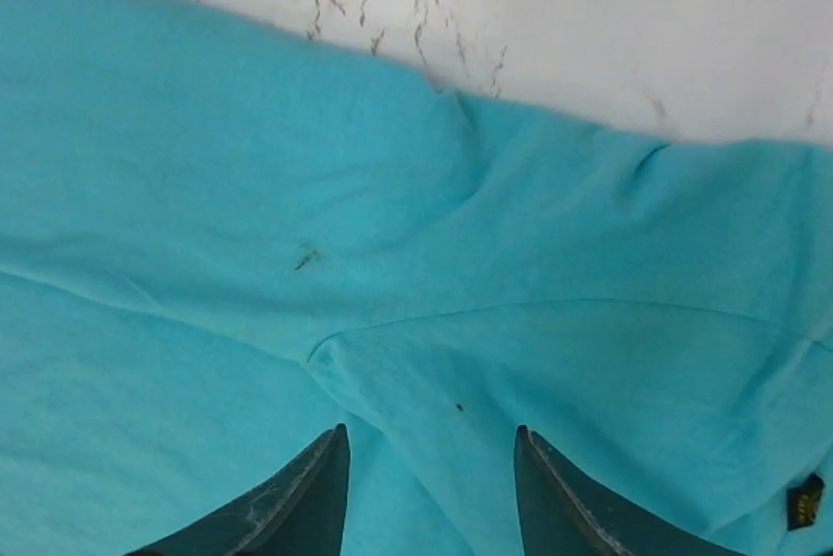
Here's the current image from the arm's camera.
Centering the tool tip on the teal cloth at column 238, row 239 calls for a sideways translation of 7.7 cm to the left.
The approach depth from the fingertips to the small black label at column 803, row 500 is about 1.9 cm.
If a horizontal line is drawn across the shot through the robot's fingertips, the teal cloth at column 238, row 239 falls above it.
